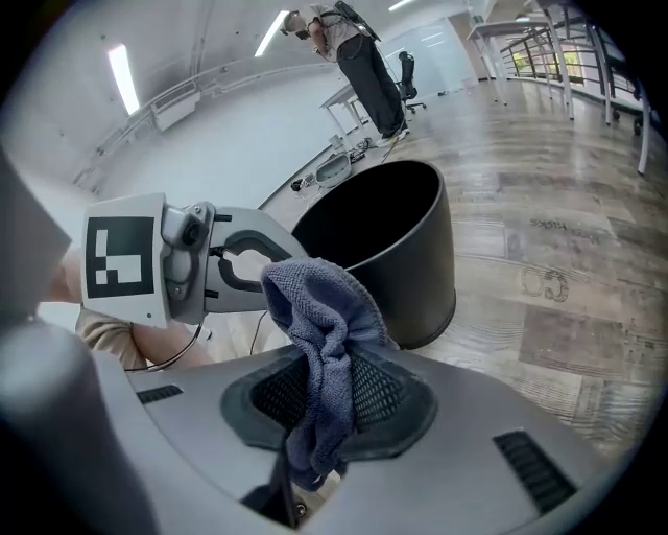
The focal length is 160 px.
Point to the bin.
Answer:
[385,246]

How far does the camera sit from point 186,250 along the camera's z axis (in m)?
0.100

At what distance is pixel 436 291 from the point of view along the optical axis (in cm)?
16.4

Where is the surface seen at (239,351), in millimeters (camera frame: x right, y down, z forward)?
(-386, 363, 556)

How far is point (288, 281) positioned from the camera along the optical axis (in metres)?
0.091

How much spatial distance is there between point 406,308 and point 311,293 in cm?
12.5

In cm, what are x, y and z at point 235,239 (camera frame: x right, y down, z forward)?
(-8.8, -2.3, 13.0)

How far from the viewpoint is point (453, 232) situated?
1.157 ft

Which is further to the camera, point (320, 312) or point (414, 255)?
point (414, 255)

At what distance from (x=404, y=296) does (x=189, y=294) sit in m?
0.199

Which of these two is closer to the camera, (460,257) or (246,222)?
(246,222)

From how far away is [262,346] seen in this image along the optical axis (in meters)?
0.497

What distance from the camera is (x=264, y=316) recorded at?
23.75 inches

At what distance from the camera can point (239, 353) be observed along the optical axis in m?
0.549

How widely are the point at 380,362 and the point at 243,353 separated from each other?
2.191ft

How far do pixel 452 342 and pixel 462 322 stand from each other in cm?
4.2

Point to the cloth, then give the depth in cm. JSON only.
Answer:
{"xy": [318, 346], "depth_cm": 8.9}

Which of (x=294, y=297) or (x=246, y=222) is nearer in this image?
(x=294, y=297)

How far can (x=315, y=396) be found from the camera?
88 millimetres
